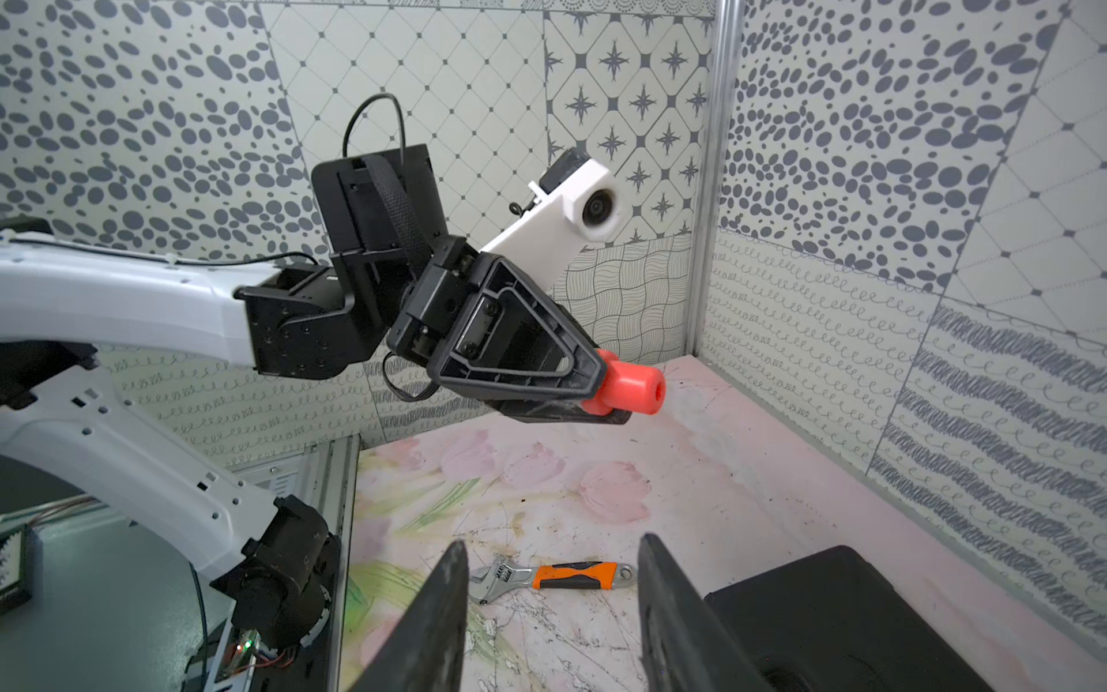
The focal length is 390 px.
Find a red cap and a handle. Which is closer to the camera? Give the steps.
Red cap: at (632, 390), depth ≈ 15.2 cm
Handle: at (574, 575), depth ≈ 45.8 cm
Compare the depths: 15.2 < 45.8
Closer to the camera: red cap
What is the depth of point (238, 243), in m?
0.533
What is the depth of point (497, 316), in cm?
19.6
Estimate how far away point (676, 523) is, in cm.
52.2
